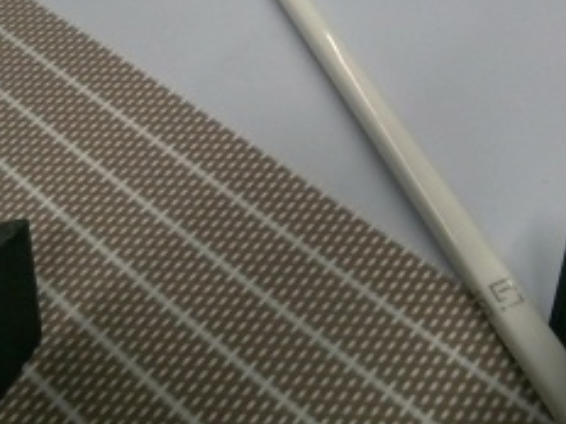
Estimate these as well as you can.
(1) distance camera the chopstick seen at column 413, row 169
(A) 0.115 meters (B) 0.067 meters (C) 0.199 meters
Solution: A
(2) How far into the scene is the surface at column 335, row 142, counting from the camera?
(A) 0.119 meters (B) 0.074 meters (C) 0.046 meters (D) 0.028 meters
Solution: A
(3) Estimate how far from the lens the placemat seen at column 32, row 154 is.
(A) 0.169 meters (B) 0.115 meters (C) 0.249 meters
Solution: B
(4) Would you say the surface at column 498, row 28 or the surface at column 250, row 386 is farther from the camera?
(A) the surface at column 498, row 28 (B) the surface at column 250, row 386
Solution: A
(5) the depth at the surface at column 515, row 222?
(A) 0.055 meters (B) 0.227 meters (C) 0.459 meters (D) 0.112 meters
Solution: D
